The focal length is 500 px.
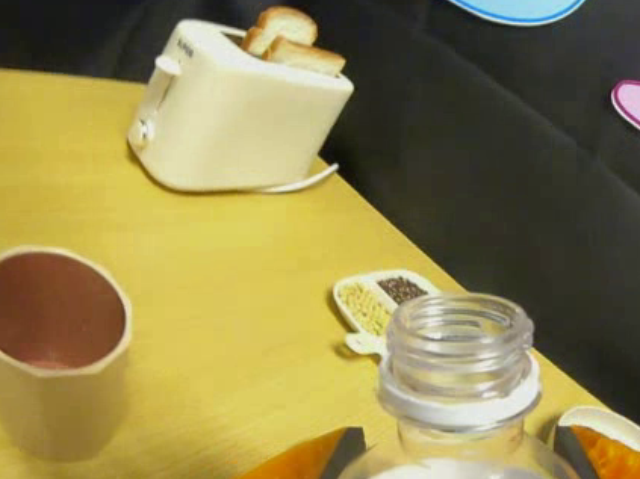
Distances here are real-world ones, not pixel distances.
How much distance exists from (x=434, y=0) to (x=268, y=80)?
0.341 metres

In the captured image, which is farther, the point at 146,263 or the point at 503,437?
the point at 146,263

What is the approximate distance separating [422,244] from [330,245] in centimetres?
16.9

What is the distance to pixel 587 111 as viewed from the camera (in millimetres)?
518

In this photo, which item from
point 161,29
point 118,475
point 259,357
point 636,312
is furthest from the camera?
point 161,29

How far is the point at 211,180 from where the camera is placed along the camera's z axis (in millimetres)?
513

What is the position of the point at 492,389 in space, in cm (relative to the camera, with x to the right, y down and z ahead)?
(3.1, 3.3, 8.7)

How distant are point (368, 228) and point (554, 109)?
29.4cm

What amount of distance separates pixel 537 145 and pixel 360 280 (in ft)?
0.965

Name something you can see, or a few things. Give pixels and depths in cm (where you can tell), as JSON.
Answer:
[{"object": "cream toaster", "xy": [236, 112], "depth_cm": 46.0}, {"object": "tan cup", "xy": [47, 346]}]

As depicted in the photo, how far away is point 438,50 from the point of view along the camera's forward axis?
62.7cm

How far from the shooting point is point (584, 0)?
495 mm

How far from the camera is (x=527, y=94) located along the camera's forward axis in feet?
1.839

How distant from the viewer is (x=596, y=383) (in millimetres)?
553

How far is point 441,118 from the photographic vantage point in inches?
25.03

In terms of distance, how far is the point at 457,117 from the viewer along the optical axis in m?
0.621

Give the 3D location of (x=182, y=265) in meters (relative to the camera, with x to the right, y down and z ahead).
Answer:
(-0.126, 0.026, 0.437)

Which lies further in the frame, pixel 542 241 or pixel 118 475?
pixel 542 241
